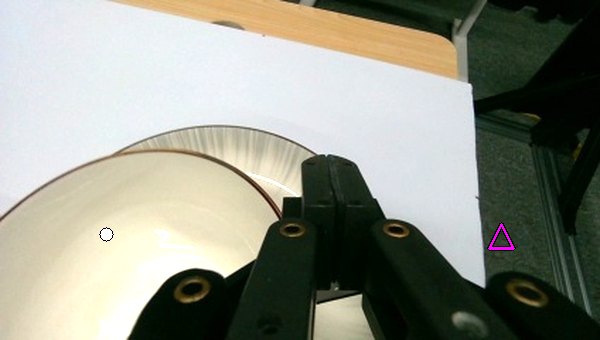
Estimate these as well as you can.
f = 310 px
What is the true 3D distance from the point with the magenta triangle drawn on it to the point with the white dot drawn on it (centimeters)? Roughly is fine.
105 cm.
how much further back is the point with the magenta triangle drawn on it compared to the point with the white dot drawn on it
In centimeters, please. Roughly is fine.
77 cm.
